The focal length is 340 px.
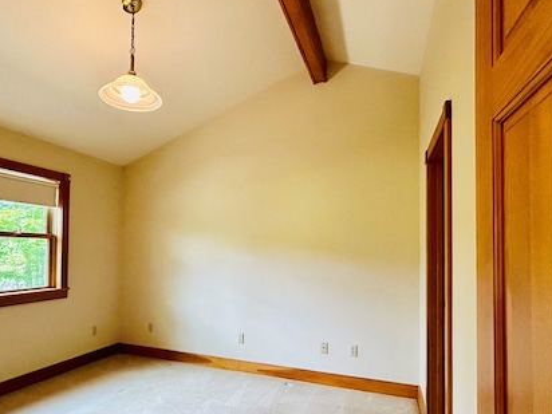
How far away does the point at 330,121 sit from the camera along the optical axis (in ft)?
12.2

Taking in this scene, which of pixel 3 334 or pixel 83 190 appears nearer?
pixel 3 334

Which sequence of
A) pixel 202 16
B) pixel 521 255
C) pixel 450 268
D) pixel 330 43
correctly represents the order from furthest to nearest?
1. pixel 330 43
2. pixel 202 16
3. pixel 450 268
4. pixel 521 255

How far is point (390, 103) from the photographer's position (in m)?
3.55

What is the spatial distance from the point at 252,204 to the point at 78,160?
6.62ft

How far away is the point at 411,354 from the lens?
10.5ft

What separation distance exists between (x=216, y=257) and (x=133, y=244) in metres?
1.19

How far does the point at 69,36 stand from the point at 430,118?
2.59 m

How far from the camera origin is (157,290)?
13.4ft

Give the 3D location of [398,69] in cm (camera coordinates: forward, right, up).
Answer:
(348, 111, 126)

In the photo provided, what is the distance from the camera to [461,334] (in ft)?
4.81

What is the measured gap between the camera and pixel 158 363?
377cm

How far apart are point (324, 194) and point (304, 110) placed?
0.92 metres

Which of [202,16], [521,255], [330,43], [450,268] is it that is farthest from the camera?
[330,43]

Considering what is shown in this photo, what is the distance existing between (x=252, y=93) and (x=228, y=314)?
2.47 m

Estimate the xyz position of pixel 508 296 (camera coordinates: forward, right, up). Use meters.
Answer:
(0.69, 0.44, -0.18)

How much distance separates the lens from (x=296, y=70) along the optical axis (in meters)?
3.78

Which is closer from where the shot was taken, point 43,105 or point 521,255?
point 521,255

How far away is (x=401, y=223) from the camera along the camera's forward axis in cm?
338

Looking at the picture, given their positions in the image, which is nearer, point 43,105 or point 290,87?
point 43,105

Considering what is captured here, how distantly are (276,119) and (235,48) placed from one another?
96 centimetres

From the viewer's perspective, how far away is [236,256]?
384 centimetres

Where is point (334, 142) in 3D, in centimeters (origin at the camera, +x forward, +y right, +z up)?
(367, 57, 63)
